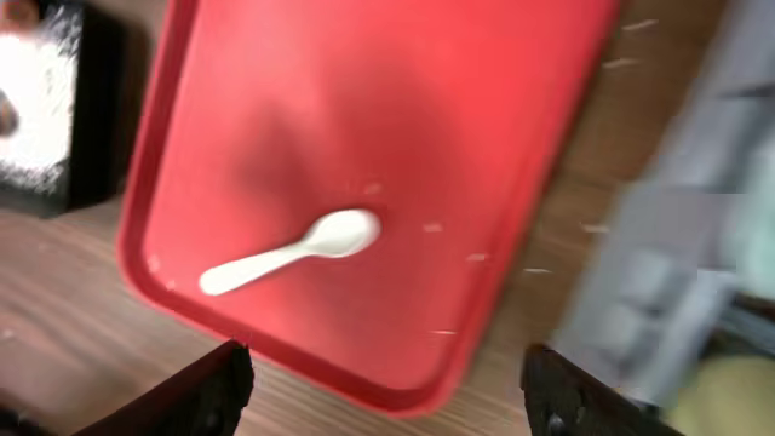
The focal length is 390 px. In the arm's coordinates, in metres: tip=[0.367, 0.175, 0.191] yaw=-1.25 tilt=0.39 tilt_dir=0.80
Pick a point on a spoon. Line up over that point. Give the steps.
Spoon: pixel (292, 252)
Spot straight below the gripper: (433, 243)
Gap right in the picture ≈ -0.106 m
Gap up in the picture ≈ -0.010 m
Picture right, in the arm's axes = (cos(yaw), sin(yaw)) = (cos(-1.25), sin(-1.25)) = (0.315, -0.949)
Picture up, in the arm's axes = (-sin(yaw), cos(yaw)) = (0.949, 0.315)
Move = gap right × picture right + gap up × picture up = -0.106 × (0.315, -0.949) + (-0.010) × (0.949, 0.315) = (-0.043, 0.097) m
Target = tip + move = (0.367, 0.175) + (-0.043, 0.097) = (0.324, 0.272) m
Length of the move = √((-0.043)² + 0.097²) = 0.106 m
Already lined up (within 0.02 m)? 0.106 ≥ 0.02, so no
